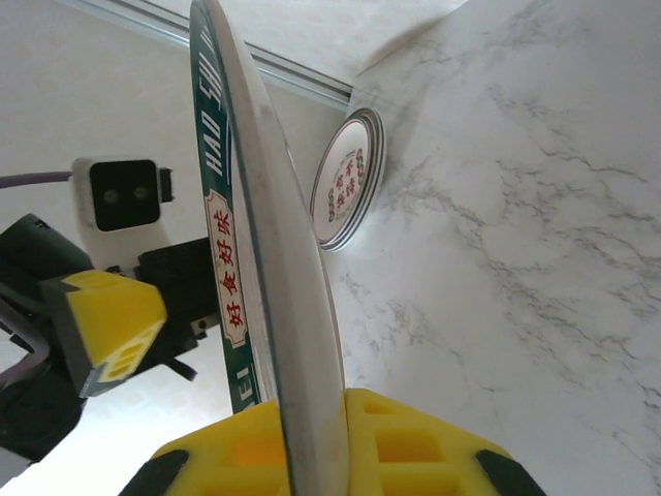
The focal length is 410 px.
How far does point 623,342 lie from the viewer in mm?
215

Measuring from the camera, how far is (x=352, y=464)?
0.060m

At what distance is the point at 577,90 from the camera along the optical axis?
27.5 centimetres

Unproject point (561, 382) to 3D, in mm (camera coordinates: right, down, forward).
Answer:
(139, 79, 242)

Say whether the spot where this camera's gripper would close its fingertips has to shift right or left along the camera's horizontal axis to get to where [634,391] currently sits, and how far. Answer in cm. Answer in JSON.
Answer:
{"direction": "right", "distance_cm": 15.4}

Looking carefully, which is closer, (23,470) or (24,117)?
(23,470)

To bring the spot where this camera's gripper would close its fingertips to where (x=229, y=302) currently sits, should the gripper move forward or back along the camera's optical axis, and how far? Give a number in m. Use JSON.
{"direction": "forward", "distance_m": 0.102}

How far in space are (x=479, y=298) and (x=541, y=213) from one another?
0.259 feet

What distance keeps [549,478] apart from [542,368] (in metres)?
0.062

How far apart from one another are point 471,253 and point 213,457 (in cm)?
30.9

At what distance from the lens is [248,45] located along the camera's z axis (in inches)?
26.15

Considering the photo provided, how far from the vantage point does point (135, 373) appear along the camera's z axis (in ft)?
0.717

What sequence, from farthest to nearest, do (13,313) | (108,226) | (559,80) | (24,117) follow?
1. (24,117)
2. (559,80)
3. (13,313)
4. (108,226)

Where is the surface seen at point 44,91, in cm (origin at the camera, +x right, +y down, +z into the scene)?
(-42.2, -23.7, 59.6)

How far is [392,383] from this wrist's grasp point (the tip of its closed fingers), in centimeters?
32.6

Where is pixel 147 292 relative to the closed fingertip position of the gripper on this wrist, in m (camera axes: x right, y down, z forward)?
(-0.079, -0.018, 0.081)

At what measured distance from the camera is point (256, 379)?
19.3 cm

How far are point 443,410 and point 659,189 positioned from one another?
214 millimetres

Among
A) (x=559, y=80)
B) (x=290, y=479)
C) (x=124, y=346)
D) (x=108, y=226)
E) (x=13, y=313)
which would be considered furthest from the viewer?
(x=559, y=80)

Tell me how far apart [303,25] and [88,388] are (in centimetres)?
53.7

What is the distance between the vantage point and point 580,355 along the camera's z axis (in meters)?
0.234

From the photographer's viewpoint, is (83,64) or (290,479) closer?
(290,479)

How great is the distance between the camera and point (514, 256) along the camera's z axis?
0.968 feet

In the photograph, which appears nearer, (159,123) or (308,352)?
(308,352)

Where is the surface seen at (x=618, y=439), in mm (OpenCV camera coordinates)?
(148, 97, 207)

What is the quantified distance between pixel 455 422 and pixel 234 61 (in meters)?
0.312

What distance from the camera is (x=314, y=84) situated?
0.725 m
